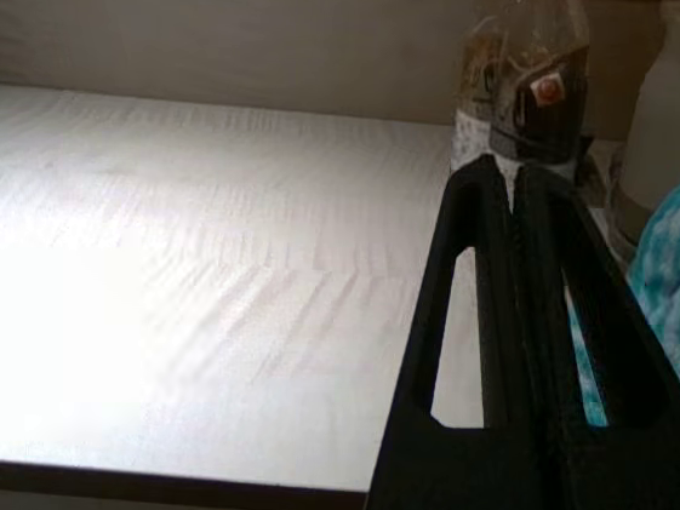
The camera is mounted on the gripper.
which farther pixel (64, 208) vs pixel (143, 349) ... pixel (64, 208)
which farther pixel (509, 23) vs pixel (177, 404) ... pixel (509, 23)
which farther pixel (95, 390) vs pixel (649, 204) ... pixel (649, 204)
pixel (252, 433) depth ... 42.6 cm
measured distance pixel (509, 23) to pixel (649, 204) ... 17.0 cm
3D distance between pixel (177, 404) and pixel (252, 433) ... 4.8 cm
